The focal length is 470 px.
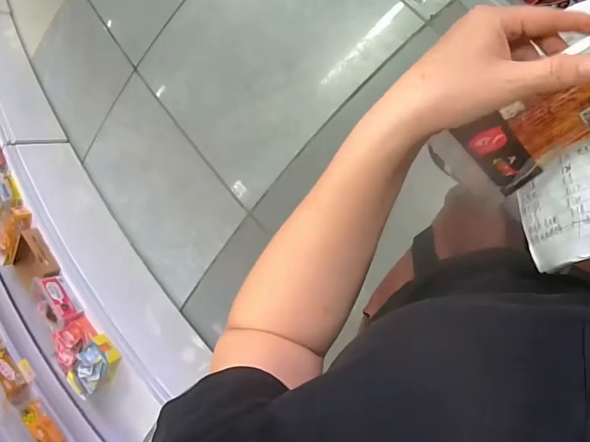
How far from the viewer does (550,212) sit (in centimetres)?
29.7

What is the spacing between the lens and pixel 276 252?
1.077 ft

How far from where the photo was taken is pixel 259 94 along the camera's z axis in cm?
142.0

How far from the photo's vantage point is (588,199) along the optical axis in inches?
10.50

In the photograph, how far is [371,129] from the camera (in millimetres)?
275

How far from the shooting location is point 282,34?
1.376m

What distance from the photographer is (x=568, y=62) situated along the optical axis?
0.227m

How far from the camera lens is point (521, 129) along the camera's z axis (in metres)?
0.269

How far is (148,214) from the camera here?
1599 mm
